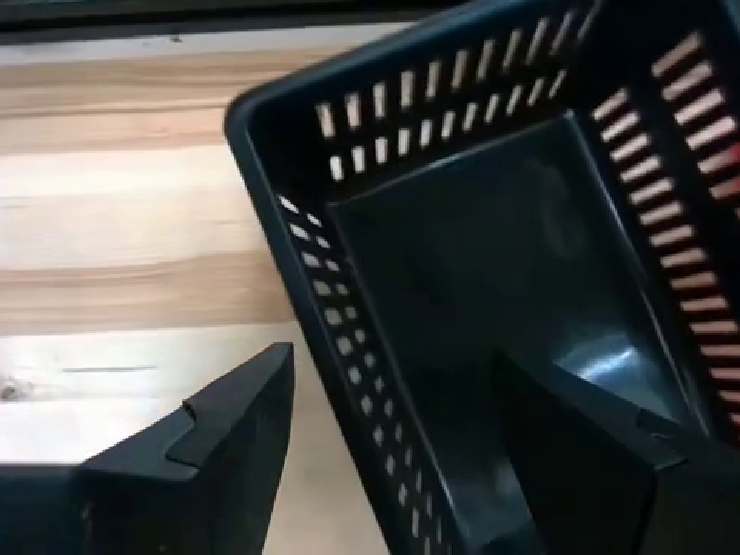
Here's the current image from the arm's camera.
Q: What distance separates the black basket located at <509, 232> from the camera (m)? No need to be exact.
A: ~0.16 metres.
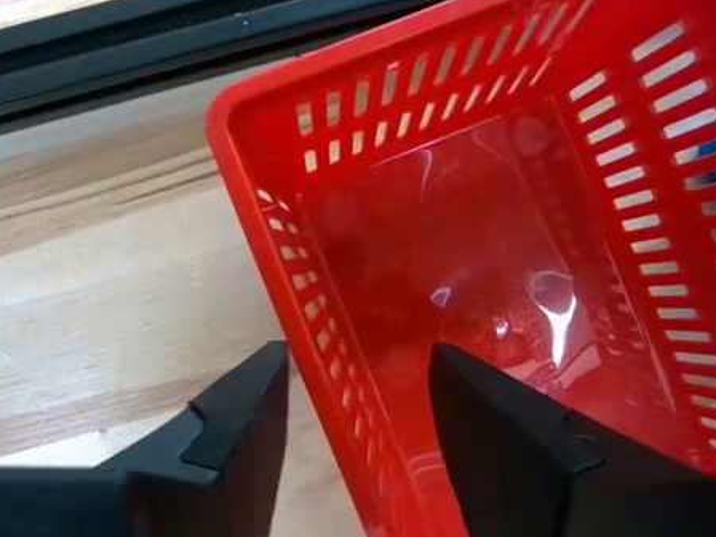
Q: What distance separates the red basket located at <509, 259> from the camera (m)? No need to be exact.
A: ~0.16 metres.
